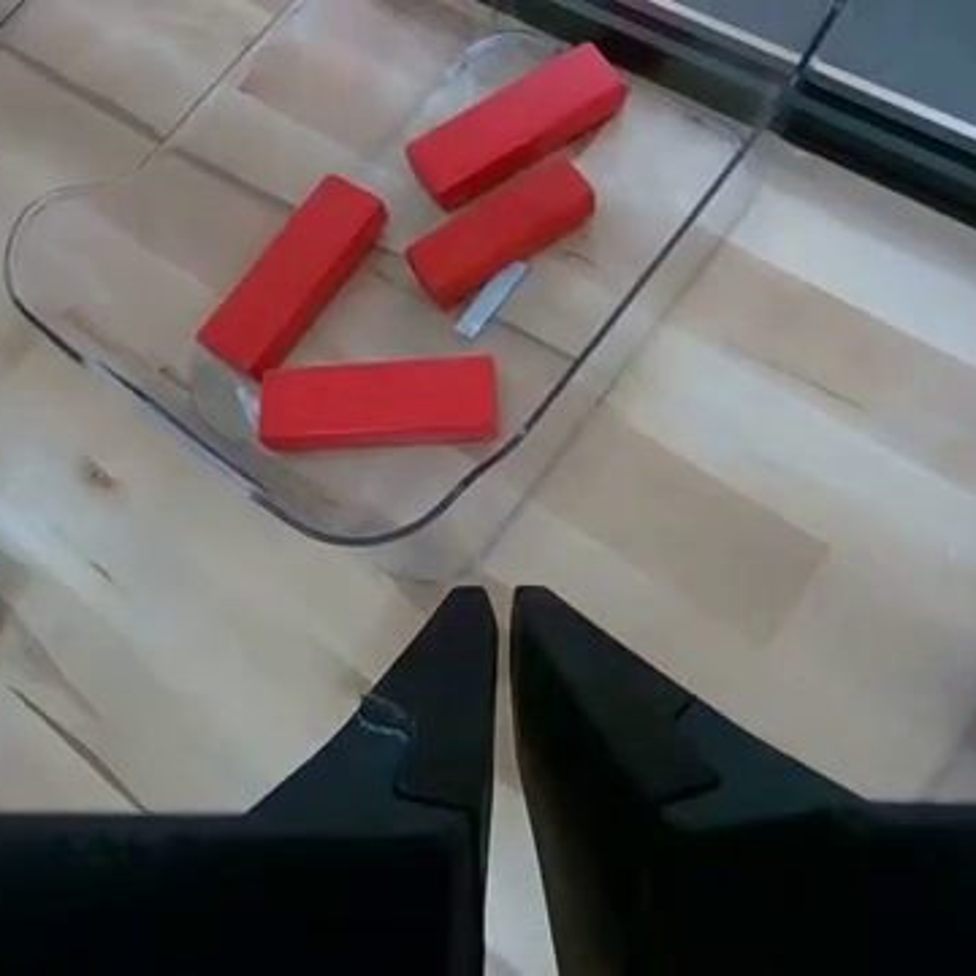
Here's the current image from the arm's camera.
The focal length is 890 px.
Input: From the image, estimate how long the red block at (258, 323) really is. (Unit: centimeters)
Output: 9.0
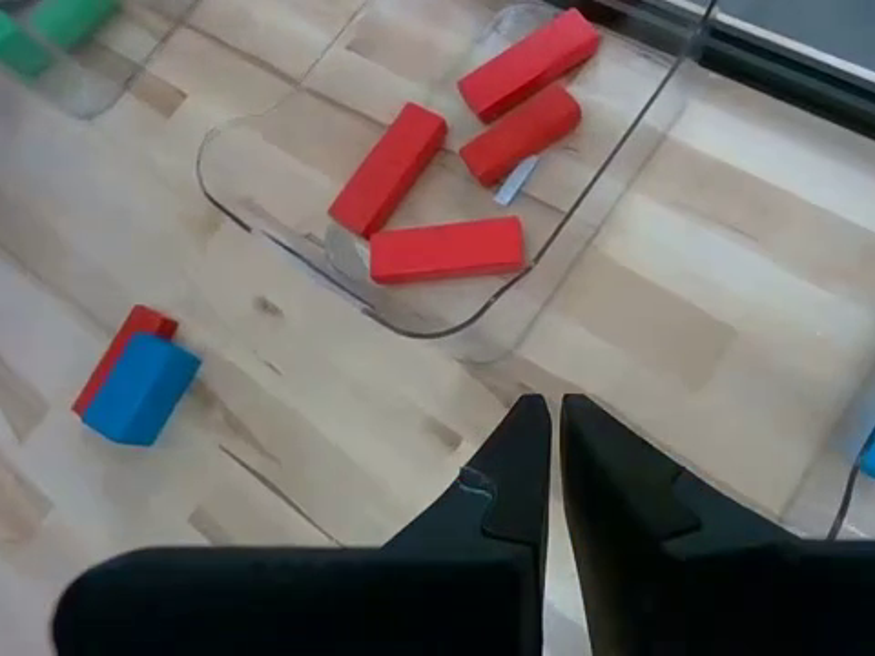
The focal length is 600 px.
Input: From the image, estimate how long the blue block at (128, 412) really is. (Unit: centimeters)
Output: 6.3
